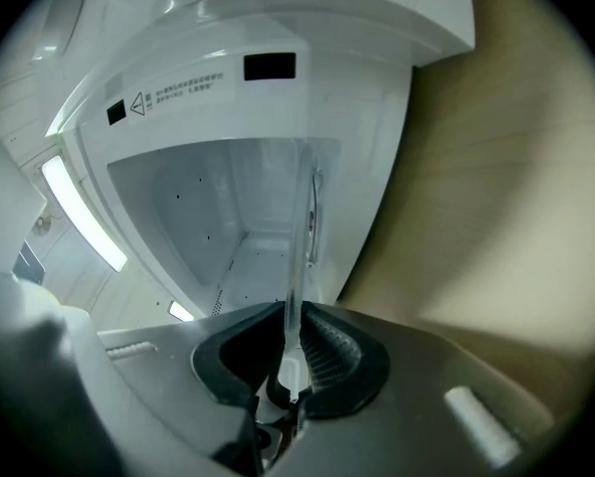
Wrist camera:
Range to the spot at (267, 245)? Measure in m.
Close to 0.431 m.
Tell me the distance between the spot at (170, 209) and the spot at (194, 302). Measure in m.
It comes to 0.141 m.
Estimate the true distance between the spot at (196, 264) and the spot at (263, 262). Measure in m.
About 0.185 m apart.
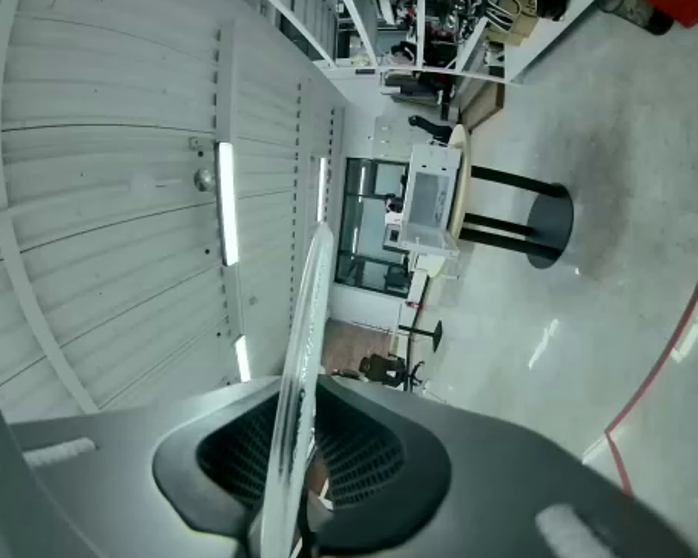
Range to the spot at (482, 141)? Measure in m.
Close to 2.999 m.
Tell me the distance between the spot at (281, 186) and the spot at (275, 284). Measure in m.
It comes to 1.790 m.
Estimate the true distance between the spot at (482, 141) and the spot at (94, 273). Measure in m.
About 4.825 m apart.
